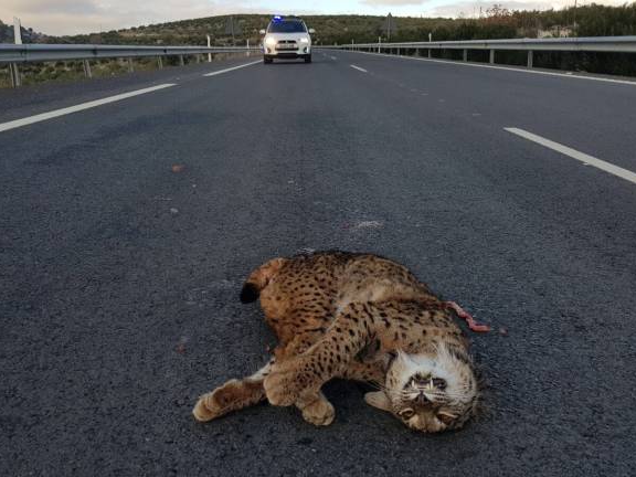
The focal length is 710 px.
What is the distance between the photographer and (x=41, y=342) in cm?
247

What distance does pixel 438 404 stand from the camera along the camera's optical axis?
76.4 inches

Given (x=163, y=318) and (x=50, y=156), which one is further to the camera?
(x=50, y=156)

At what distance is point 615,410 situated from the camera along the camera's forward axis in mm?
2072

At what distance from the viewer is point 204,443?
192cm

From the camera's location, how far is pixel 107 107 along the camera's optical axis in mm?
9654

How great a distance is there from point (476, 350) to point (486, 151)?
13.5ft

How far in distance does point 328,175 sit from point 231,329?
2832 millimetres

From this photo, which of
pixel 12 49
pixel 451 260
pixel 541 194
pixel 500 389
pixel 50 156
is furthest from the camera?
pixel 12 49

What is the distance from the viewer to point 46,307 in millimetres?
2761

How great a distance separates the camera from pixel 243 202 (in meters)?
4.44

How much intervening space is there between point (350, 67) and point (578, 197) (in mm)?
19648

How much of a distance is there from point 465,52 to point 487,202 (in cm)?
2540

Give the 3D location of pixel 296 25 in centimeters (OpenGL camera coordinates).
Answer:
(-94, 925, -3093)

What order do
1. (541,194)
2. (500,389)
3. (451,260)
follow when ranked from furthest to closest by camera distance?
1. (541,194)
2. (451,260)
3. (500,389)

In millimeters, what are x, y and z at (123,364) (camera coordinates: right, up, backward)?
(-637, -413, -2318)

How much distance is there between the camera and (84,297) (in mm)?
2865

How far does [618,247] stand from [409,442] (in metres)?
2.10

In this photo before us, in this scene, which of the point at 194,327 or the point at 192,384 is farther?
the point at 194,327

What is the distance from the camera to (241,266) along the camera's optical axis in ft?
10.7

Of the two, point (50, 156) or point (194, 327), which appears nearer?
point (194, 327)

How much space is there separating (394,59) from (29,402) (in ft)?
108

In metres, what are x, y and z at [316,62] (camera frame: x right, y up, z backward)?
(-0.07, 7.56, -30.53)
